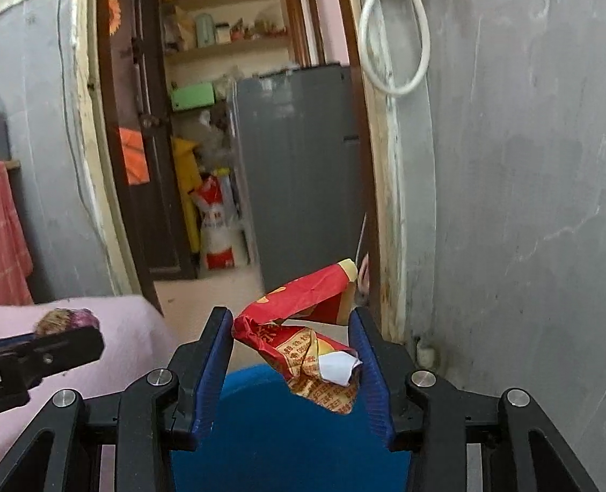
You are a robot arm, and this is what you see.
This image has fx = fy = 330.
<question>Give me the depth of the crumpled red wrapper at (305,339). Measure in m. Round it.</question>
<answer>0.10</answer>
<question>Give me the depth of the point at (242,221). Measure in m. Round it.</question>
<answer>1.69</answer>
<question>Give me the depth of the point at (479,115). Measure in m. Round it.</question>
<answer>0.55</answer>
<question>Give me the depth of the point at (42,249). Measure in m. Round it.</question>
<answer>0.67</answer>
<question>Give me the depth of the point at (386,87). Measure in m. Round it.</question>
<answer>0.62</answer>
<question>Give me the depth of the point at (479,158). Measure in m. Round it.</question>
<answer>0.59</answer>
